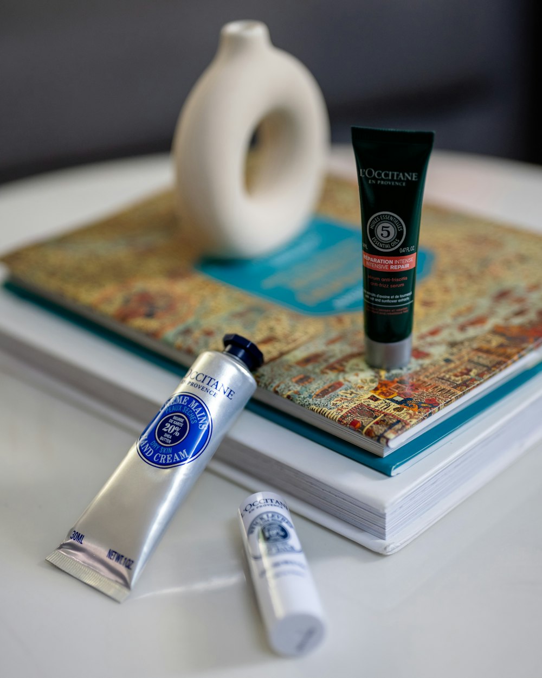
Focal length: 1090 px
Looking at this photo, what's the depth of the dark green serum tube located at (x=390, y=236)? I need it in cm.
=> Roughly 44.7 cm.
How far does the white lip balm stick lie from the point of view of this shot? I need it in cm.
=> Its depth is about 39.8 cm.
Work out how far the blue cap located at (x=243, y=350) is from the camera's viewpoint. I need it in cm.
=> 45.8 cm or so.
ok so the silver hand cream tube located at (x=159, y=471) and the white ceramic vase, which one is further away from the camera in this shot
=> The more distant is the white ceramic vase.
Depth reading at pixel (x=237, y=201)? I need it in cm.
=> Its depth is about 58.0 cm.
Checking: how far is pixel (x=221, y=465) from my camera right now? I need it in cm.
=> About 48.1 cm from the camera.
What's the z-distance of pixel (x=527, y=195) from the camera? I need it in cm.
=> 71.7 cm, roughly.
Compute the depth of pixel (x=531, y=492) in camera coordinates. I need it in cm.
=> It's roughly 46.1 cm from the lens.
